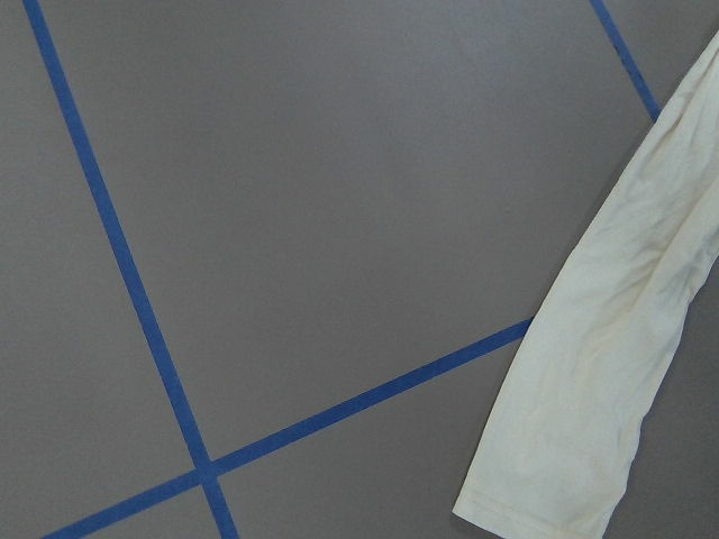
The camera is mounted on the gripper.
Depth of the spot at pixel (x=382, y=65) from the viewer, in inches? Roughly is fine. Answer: 15
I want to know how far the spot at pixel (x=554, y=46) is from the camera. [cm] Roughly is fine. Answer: 40
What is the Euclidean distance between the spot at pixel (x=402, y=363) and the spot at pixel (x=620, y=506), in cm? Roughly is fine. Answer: 17
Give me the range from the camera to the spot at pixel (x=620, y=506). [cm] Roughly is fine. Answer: 35
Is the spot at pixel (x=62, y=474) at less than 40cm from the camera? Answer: yes
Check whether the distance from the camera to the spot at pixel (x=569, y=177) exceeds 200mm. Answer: yes
